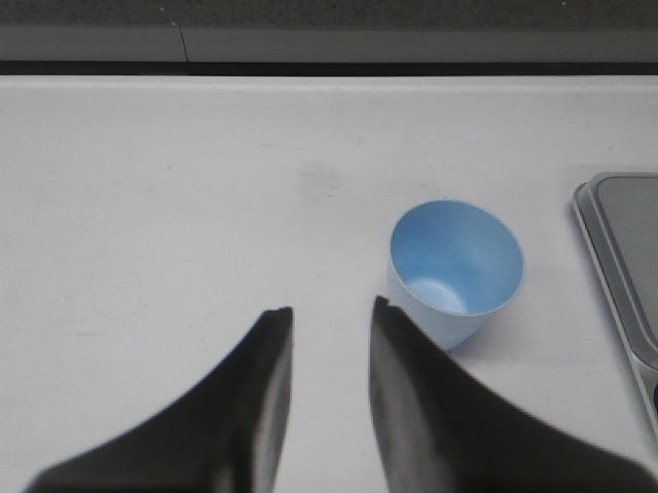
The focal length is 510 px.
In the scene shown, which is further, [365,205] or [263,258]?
[365,205]

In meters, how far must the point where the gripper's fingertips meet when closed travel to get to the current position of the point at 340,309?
0.229

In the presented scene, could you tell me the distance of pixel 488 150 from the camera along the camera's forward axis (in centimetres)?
43.3

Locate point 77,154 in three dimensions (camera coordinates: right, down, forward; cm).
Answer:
(-20.1, -5.7, 40.9)

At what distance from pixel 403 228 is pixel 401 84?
0.211 meters

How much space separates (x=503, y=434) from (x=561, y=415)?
288mm

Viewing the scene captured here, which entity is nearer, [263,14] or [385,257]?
[385,257]

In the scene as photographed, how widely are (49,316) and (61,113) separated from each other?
7.56 inches

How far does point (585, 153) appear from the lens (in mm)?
436

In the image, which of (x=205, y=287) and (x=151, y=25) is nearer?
(x=205, y=287)

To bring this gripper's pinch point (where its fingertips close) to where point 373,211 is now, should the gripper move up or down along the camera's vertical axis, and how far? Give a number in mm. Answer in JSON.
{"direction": "up", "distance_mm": 45}

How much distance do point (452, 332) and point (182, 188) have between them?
0.231m

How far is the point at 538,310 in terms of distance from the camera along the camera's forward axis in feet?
1.150

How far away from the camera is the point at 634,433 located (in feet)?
1.000

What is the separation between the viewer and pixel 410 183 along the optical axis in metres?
0.409

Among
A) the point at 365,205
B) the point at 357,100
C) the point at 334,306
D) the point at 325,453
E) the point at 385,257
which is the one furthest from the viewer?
the point at 357,100

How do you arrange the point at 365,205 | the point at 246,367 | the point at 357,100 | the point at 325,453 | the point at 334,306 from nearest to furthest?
the point at 246,367 → the point at 325,453 → the point at 334,306 → the point at 365,205 → the point at 357,100

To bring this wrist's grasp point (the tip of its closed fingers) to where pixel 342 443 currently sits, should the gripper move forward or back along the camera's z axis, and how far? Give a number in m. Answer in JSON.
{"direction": "forward", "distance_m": 0.178}

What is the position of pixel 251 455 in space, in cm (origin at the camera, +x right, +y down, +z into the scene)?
(-1.1, 3.3, 7.4)

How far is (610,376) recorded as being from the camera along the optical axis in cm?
32.4

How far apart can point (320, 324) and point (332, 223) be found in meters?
0.083

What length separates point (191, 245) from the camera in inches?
14.38

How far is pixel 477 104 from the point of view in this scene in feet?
1.529

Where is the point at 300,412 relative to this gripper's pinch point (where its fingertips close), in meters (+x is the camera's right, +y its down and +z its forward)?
(-0.017, 0.078, 0.187)

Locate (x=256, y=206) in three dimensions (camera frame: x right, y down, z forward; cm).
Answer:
(-5.6, -1.5, 38.8)

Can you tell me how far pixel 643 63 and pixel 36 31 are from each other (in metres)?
0.528

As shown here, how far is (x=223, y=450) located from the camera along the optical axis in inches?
2.39
